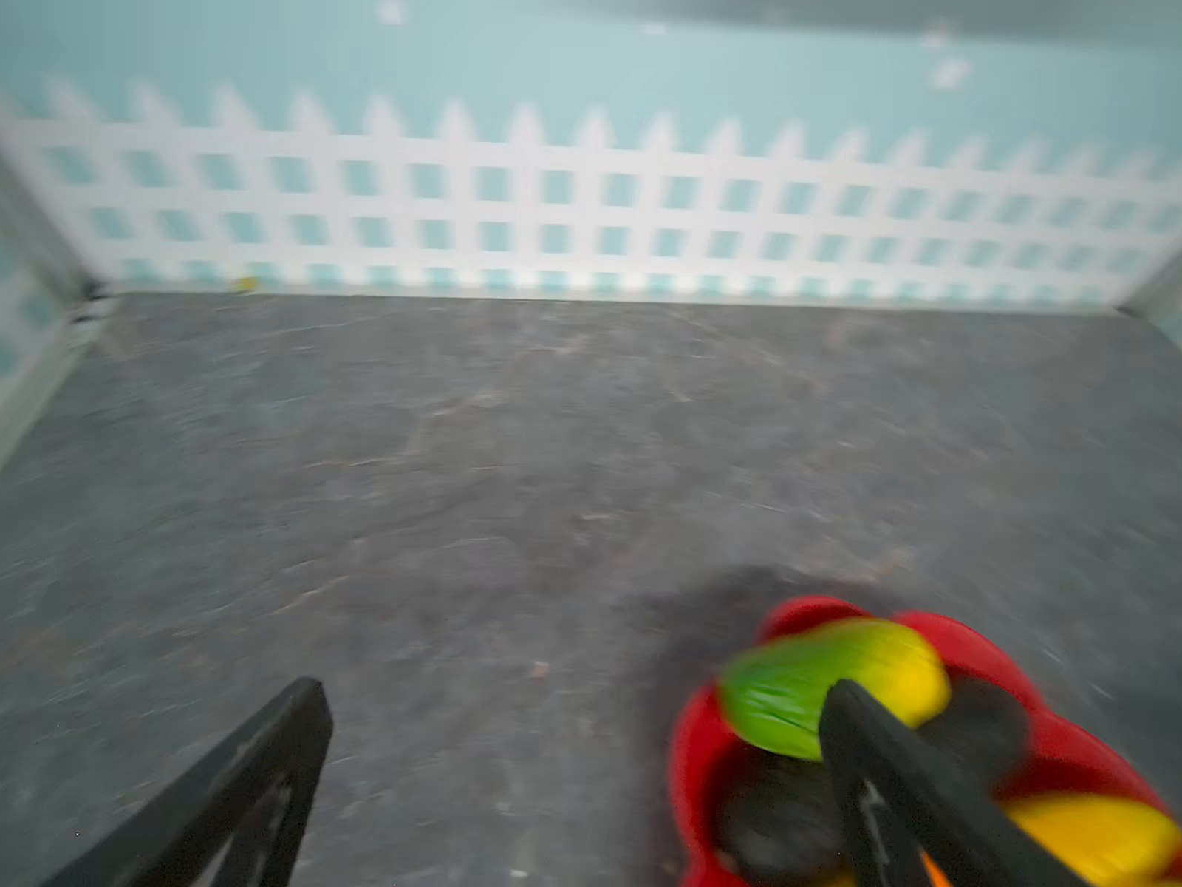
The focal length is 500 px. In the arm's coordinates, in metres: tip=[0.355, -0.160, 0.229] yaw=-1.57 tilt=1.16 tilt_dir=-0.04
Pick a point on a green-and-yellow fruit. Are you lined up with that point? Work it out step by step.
Green-and-yellow fruit: at (776, 681)
Going straight down, the gripper lands at: (528, 816)
Gap right in the picture ≈ 0.114 m
Gap up in the picture ≈ 0.043 m
Picture right, in the arm's axes = (cos(yaw), sin(yaw)) = (cos(-1.57), sin(-1.57)) = (0.001, -1.000)
Picture up, in the arm's axes = (-sin(yaw), cos(yaw)) = (1.000, 0.001)
Move = gap right · picture right + gap up · picture up = 0.114 · (0.001, -1.000) + 0.043 · (1.000, 0.001) = (0.043, -0.114) m
New position = tip + move = (0.355, -0.160) + (0.043, -0.114) = (0.398, -0.274) m
Length of the move = √(0.043² + (-0.114)²) = 0.122 m
Lined up (within 0.02 m)? 0.122 ≥ 0.02, so no
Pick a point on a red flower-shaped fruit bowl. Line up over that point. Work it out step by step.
Red flower-shaped fruit bowl: at (1072, 762)
Going straight down, the gripper lands at: (528, 816)
Gap right in the picture ≈ 0.287 m
Gap up in the picture ≈ 0.017 m
Picture right, in the arm's axes = (cos(yaw), sin(yaw)) = (cos(-1.57), sin(-1.57)) = (0.001, -1.000)
Picture up, in the arm's axes = (-sin(yaw), cos(yaw)) = (1.000, 0.001)
Move = gap right · picture right + gap up · picture up = 0.287 · (0.001, -1.000) + 0.017 · (1.000, 0.001) = (0.017, -0.287) m
New position = tip + move = (0.355, -0.160) + (0.017, -0.287) = (0.372, -0.447) m
Length of the move = √(0.017² + (-0.287)²) = 0.288 m
Lined up before the move (within 0.02 m)? 0.288 ≥ 0.02, so no
